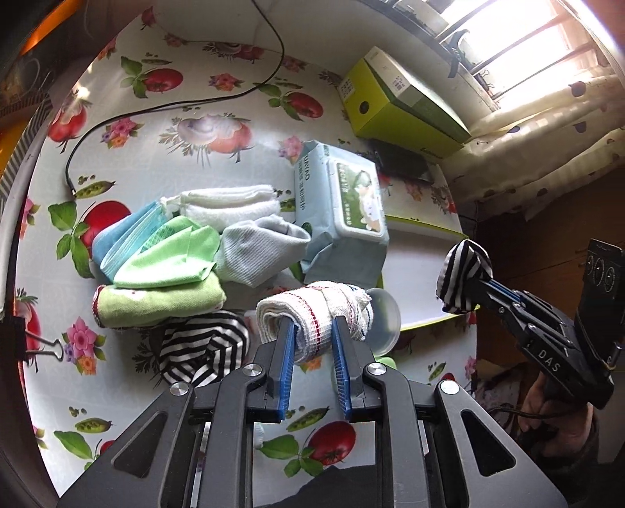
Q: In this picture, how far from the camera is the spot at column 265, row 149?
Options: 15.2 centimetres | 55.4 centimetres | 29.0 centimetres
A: 29.0 centimetres
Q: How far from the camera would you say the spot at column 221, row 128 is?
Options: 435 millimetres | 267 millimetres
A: 267 millimetres
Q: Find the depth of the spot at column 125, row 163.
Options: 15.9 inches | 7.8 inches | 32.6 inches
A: 7.8 inches
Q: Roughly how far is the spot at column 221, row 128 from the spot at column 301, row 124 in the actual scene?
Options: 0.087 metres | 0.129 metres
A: 0.129 metres
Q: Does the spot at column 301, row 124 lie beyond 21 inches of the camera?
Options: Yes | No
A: No
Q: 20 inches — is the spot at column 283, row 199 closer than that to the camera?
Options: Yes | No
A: Yes
